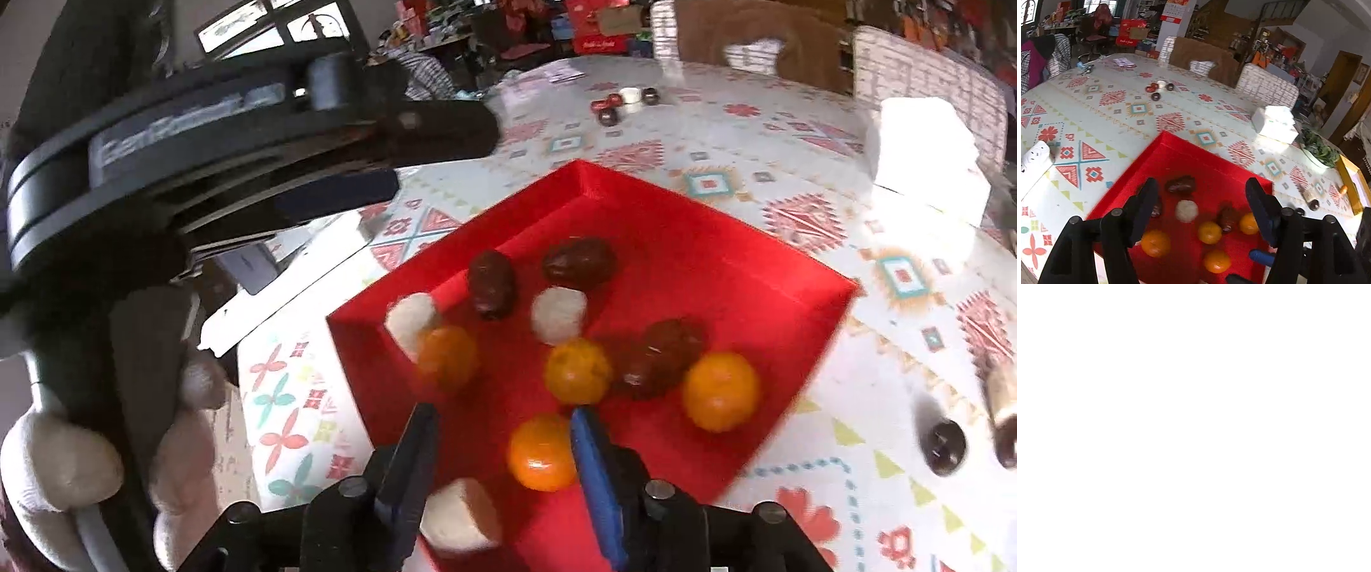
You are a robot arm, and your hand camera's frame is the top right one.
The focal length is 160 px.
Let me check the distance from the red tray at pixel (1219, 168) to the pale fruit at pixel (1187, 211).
4.5 in

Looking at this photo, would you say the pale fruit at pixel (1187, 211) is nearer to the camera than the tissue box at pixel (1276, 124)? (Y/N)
Y

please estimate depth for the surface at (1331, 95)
96.6 in

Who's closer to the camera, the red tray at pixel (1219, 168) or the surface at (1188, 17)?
the red tray at pixel (1219, 168)

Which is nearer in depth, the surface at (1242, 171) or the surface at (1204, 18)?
the surface at (1242, 171)

